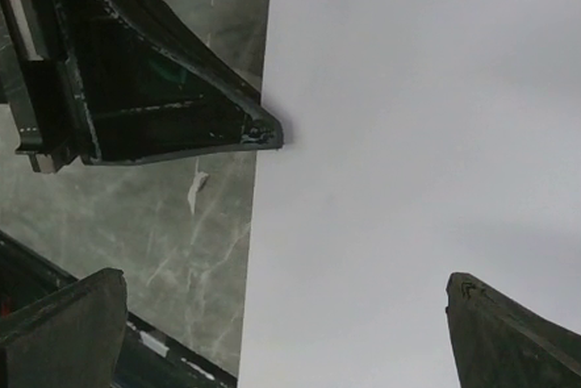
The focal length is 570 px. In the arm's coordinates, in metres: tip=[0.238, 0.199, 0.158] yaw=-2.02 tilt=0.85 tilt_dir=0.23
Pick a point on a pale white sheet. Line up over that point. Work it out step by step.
Pale white sheet: at (560, 62)
Where the gripper would land: (478, 187)
Offset right in the image ≈ 0.030 m
Offset up in the image ≈ 0.057 m
Image right, in the arm's axes = (cos(yaw), sin(yaw)) = (cos(-2.02), sin(-2.02)) = (-0.434, -0.901)
Image up, in the arm's axes = (-sin(yaw), cos(yaw)) = (0.901, -0.434)
Move = offset right × image right + offset up × image up = 0.030 × (-0.434, -0.901) + 0.057 × (0.901, -0.434) = (0.038, -0.052) m
Goal = tip + move = (0.238, 0.199) + (0.038, -0.052) = (0.276, 0.147) m
Distance to move = √(0.038² + (-0.052)²) = 0.064 m
Lined up to begin with (within 0.02 m)? 0.064 ≥ 0.02, so no
